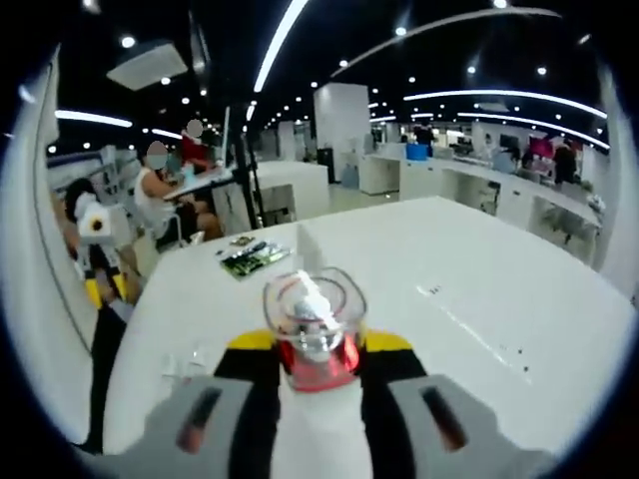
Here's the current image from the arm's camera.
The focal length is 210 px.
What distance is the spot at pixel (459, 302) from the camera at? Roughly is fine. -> I'd say 30 cm.
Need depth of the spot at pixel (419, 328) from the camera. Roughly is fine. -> The camera is 27 cm from the spot at pixel (419, 328).
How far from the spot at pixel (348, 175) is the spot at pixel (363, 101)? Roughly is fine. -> The distance is about 198 cm.
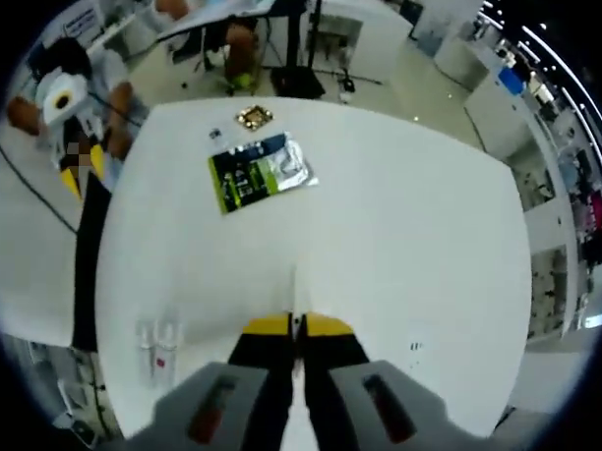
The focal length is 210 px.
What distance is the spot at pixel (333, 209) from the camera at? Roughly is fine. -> I'd say 32 cm.
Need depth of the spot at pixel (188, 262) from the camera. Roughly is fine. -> The camera is 27 cm from the spot at pixel (188, 262).
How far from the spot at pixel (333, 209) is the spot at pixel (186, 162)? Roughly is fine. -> The distance is about 27 cm.
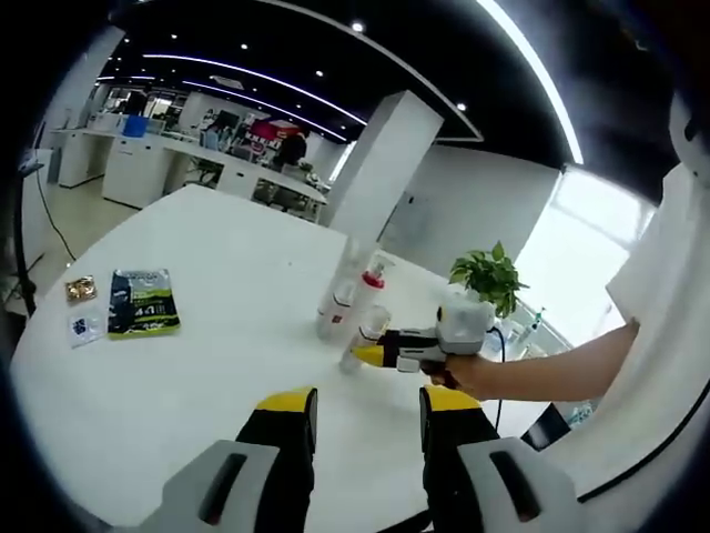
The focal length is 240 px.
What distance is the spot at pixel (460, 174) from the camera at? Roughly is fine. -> I'd say 304 cm.
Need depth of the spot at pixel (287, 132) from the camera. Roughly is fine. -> The camera is 395 cm from the spot at pixel (287, 132).
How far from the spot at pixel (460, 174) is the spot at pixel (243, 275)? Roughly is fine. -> The distance is about 348 cm.
